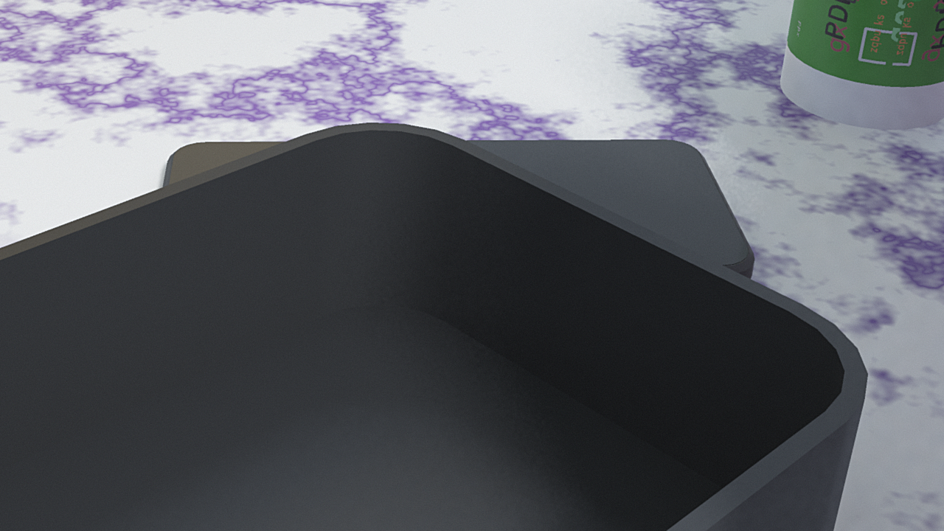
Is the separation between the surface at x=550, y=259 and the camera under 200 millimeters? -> No.
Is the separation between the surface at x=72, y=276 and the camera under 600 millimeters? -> Yes.
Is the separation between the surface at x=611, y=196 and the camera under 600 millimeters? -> Yes.
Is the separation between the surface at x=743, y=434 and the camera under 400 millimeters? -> Yes.
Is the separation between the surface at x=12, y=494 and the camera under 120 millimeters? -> No.
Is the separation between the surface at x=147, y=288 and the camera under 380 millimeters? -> Yes.
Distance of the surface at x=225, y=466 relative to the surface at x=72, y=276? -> Approximately 50 millimeters.
